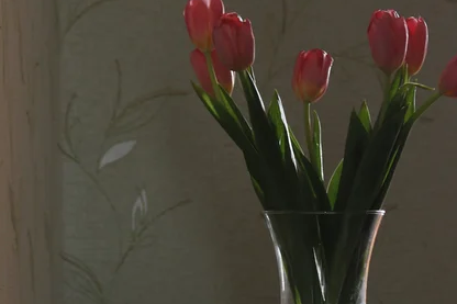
Q1. How far apart are the green leaf at x=268, y=150 and the bouquet of pink tulips at x=309, y=189 in real space, point to point, in cm? Tell me briefly.
A1. 5 cm or so.

